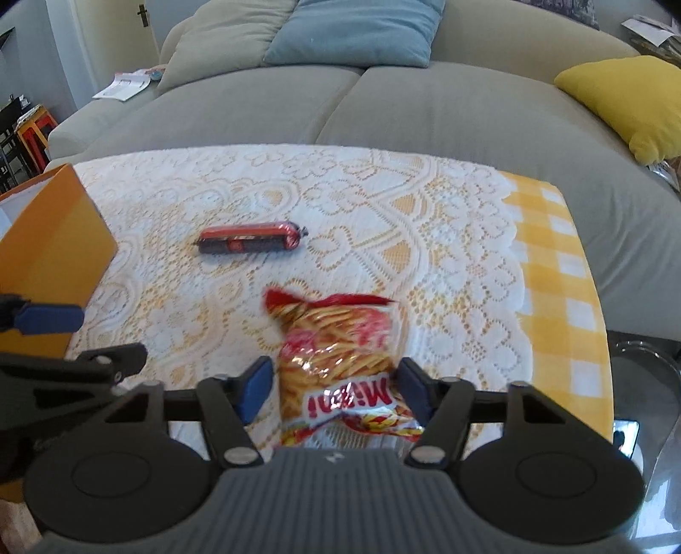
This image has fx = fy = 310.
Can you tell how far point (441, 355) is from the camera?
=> 7.5 in.
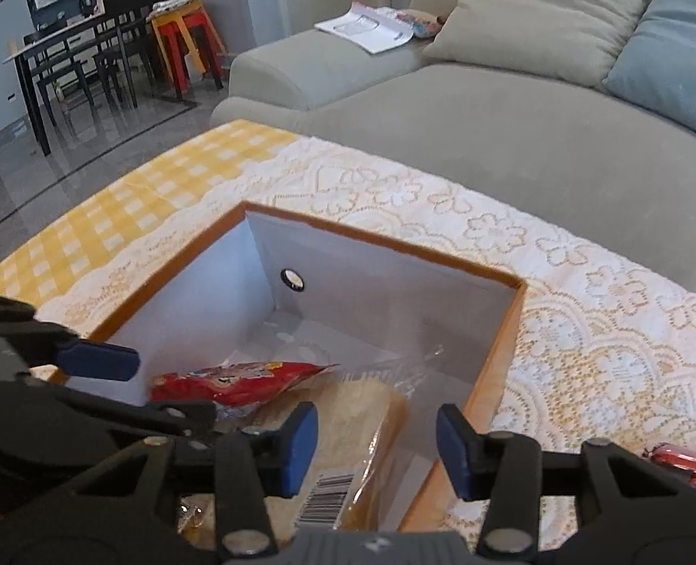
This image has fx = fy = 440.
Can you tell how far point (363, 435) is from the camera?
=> 9.1 in.
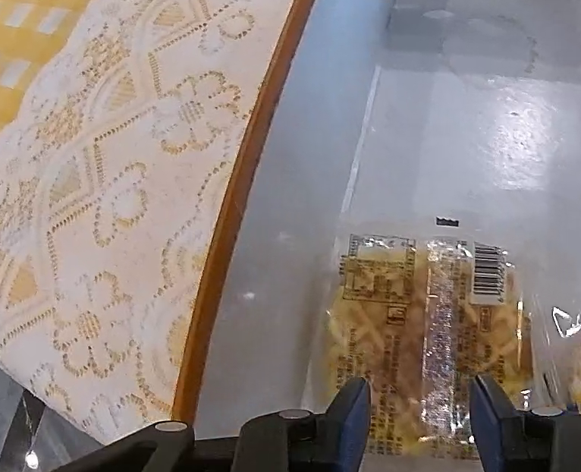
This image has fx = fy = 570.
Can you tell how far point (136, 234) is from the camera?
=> 12.6 in.
